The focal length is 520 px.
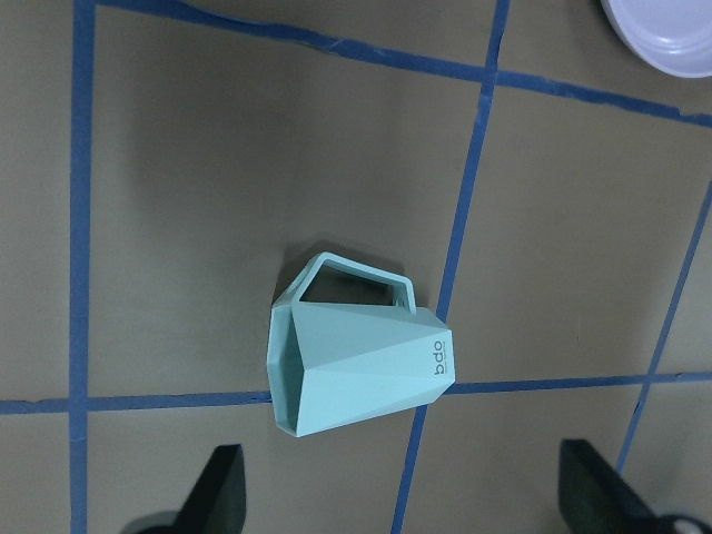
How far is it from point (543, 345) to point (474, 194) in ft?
0.51

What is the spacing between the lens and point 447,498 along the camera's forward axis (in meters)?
0.46

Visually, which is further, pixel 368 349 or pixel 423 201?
pixel 423 201

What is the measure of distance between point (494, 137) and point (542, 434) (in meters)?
0.28

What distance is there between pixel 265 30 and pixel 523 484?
17.27 inches

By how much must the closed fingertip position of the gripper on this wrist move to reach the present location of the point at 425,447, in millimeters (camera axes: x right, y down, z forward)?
(43, 91, 268)

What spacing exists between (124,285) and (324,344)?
12.6cm

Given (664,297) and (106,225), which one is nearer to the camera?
(106,225)

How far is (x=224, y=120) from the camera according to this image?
299 millimetres

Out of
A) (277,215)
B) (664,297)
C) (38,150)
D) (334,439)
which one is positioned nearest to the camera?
(38,150)

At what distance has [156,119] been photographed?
0.941ft

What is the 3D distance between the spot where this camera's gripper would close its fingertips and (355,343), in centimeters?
14.3

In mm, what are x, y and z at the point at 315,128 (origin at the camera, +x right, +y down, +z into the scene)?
(-27, -87, 318)

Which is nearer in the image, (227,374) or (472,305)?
(227,374)

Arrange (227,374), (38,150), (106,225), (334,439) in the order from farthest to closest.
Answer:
1. (334,439)
2. (227,374)
3. (106,225)
4. (38,150)

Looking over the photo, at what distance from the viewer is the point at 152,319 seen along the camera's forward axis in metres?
0.32

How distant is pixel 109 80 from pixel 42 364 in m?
0.17

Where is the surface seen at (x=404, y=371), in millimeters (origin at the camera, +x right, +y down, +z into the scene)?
(27, 62, 312)

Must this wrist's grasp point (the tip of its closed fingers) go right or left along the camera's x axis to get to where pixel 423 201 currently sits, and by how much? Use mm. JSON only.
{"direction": "right", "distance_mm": 32}

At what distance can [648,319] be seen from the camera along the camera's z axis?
0.47 m

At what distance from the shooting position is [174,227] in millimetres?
308

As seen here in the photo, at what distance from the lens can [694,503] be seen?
1.945 ft

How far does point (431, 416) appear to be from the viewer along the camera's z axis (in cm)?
42.0

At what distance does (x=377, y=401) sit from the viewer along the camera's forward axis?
309 millimetres

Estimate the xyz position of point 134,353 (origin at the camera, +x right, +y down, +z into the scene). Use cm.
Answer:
(-14.1, 5.3, 32.3)

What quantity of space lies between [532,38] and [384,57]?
0.11 metres

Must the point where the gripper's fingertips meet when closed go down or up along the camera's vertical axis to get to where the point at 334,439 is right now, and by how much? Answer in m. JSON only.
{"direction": "down", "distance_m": 0.073}
